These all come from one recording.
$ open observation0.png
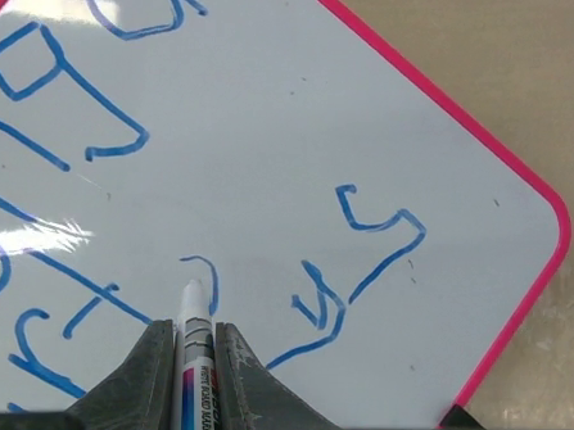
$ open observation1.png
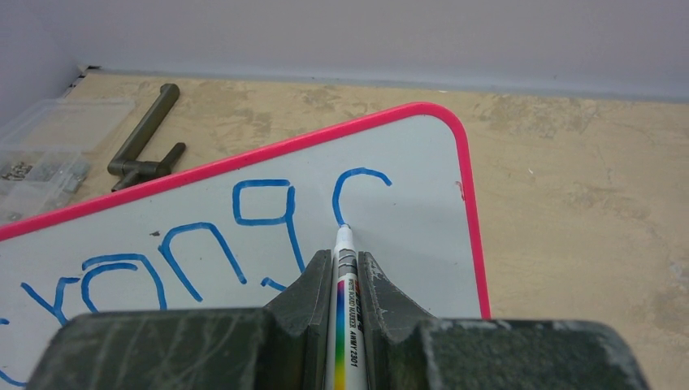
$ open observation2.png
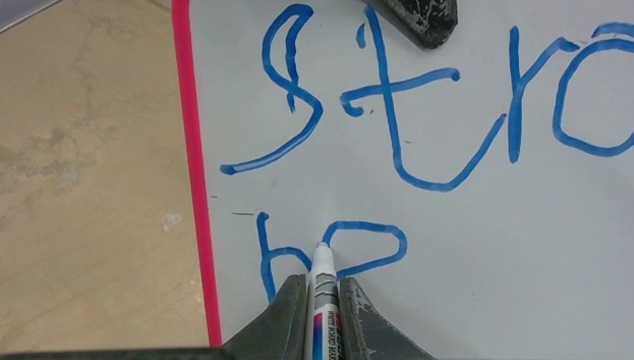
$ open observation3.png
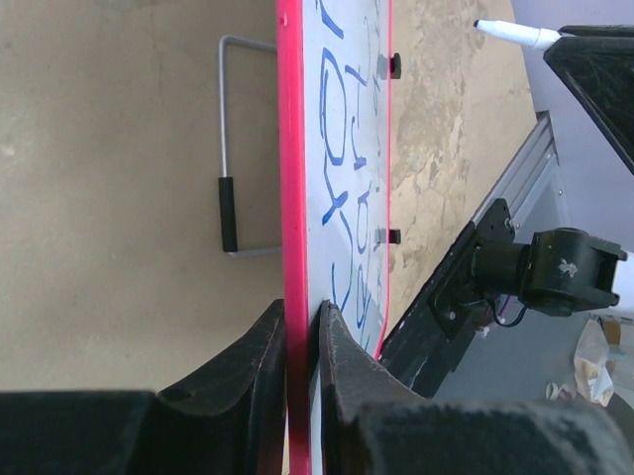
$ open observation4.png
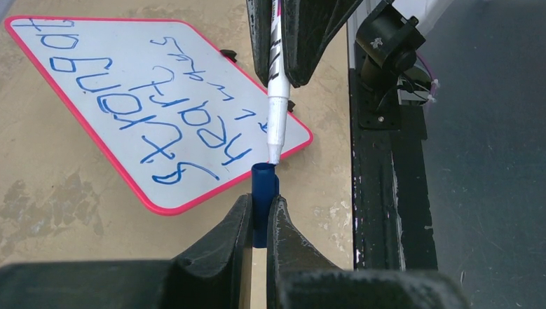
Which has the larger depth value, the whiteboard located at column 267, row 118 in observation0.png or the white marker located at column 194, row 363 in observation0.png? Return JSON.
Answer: {"estimate": "whiteboard"}
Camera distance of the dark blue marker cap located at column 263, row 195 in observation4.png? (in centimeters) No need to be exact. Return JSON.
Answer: {"estimate_cm": 14}
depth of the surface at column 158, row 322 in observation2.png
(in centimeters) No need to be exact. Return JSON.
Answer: {"estimate_cm": 32}
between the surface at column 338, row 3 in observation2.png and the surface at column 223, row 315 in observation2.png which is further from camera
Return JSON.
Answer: {"estimate": "surface at column 223, row 315 in observation2.png"}
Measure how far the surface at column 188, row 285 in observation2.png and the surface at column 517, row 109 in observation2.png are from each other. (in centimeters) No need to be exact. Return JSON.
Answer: {"estimate_cm": 26}
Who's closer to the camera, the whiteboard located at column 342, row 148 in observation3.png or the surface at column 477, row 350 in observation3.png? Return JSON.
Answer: {"estimate": "whiteboard located at column 342, row 148 in observation3.png"}
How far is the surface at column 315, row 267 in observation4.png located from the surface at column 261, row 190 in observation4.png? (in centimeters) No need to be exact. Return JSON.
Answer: {"estimate_cm": 7}
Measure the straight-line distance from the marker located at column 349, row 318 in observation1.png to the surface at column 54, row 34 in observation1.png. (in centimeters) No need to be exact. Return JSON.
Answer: {"estimate_cm": 90}
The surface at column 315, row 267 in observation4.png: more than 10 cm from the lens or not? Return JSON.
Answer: {"estimate": false}
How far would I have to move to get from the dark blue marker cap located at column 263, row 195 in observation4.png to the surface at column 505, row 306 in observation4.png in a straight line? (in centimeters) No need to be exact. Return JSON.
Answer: {"estimate_cm": 43}
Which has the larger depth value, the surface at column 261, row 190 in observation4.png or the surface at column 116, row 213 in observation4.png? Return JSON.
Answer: {"estimate": "surface at column 116, row 213 in observation4.png"}
